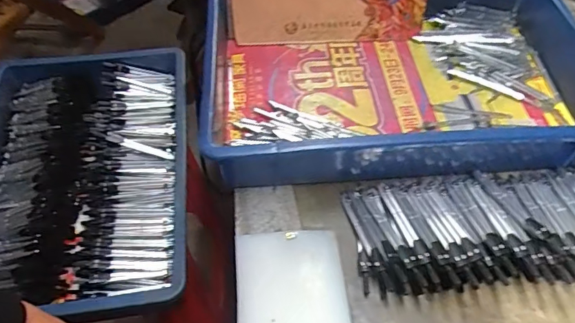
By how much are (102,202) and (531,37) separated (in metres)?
0.597

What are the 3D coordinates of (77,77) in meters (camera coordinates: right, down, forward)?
(-0.309, -0.124, 0.683)

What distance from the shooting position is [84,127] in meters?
0.657

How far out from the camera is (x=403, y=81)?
1.799 feet

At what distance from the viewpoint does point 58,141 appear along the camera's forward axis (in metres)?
0.630

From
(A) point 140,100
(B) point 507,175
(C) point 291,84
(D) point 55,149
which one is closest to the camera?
(B) point 507,175

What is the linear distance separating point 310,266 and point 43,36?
1.352m

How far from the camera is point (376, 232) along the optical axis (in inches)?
16.31

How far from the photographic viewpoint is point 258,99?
0.528m

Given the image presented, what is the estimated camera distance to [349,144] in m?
0.405

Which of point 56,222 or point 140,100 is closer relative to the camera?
point 56,222

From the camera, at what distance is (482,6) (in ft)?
1.935

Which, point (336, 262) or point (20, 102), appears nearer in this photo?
point (336, 262)

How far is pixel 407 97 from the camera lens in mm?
533

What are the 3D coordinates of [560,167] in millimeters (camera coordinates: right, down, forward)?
(278, 6, 459)

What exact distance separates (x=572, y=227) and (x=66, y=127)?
62.5cm

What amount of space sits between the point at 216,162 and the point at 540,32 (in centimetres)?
45.1

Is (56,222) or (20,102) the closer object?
(56,222)

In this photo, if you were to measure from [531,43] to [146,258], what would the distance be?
0.561 meters

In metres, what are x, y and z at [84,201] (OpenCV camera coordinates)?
(-0.264, 0.052, 0.604)

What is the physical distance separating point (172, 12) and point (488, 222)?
4.545 feet

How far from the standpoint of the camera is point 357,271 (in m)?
0.409

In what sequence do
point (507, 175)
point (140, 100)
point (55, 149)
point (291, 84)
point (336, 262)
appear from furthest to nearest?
point (140, 100), point (55, 149), point (291, 84), point (507, 175), point (336, 262)
